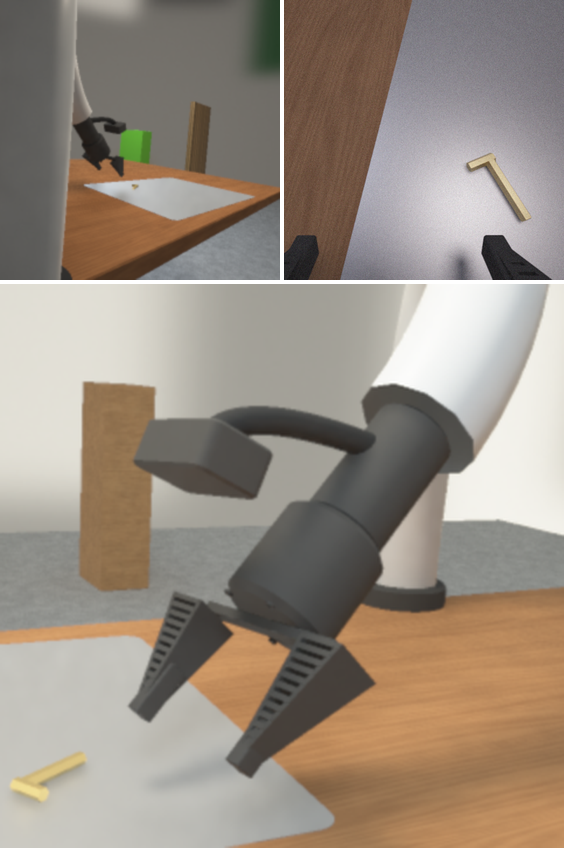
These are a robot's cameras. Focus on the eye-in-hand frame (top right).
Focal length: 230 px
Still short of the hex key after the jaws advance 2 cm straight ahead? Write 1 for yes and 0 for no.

1

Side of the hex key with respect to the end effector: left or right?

Right

